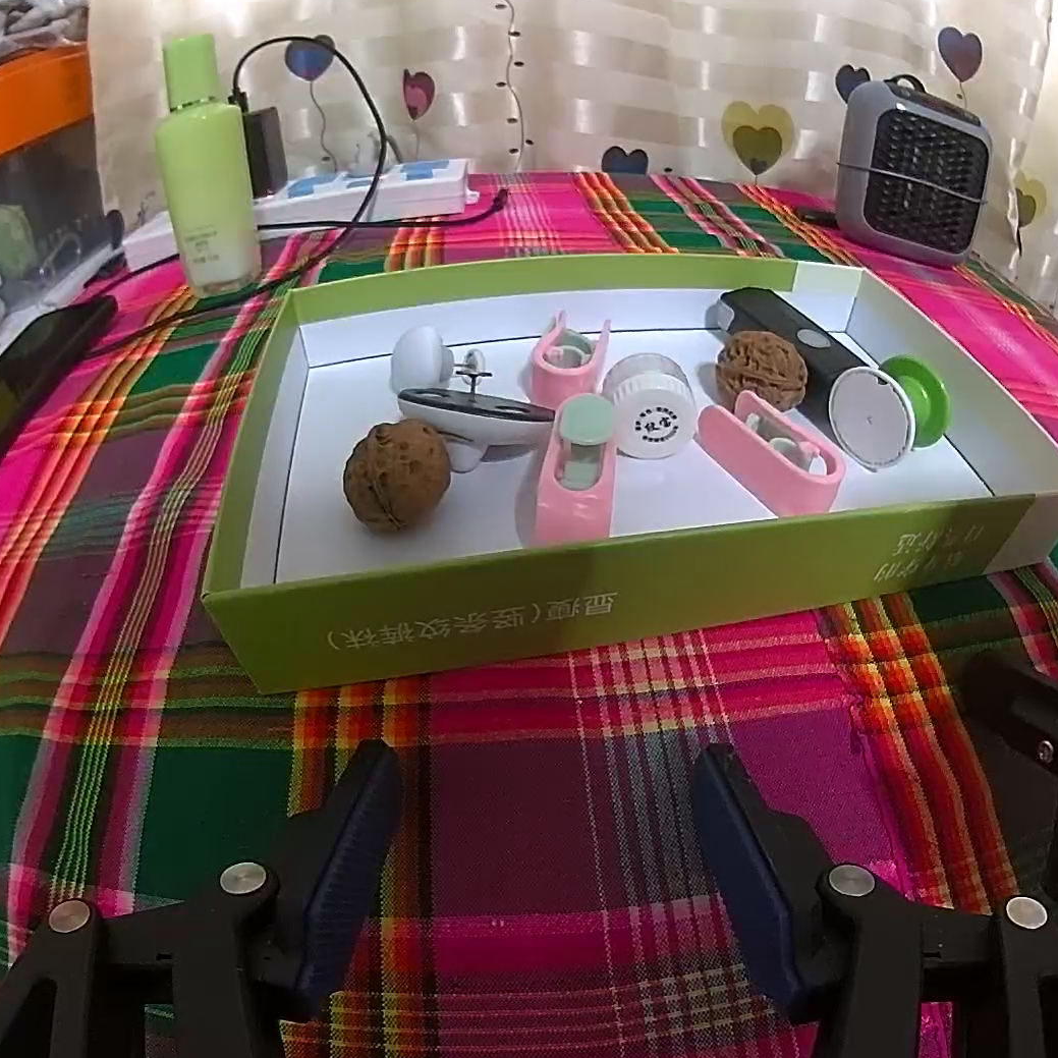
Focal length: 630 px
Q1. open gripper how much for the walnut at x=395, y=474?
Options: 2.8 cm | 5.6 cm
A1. 2.8 cm

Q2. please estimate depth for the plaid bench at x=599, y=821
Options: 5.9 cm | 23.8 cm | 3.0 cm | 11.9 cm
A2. 11.9 cm

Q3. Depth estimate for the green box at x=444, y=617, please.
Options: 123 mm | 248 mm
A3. 123 mm

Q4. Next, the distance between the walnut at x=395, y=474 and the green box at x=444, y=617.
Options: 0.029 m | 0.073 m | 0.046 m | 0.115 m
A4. 0.046 m

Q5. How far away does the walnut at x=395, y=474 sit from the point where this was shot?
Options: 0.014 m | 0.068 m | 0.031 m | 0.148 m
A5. 0.148 m

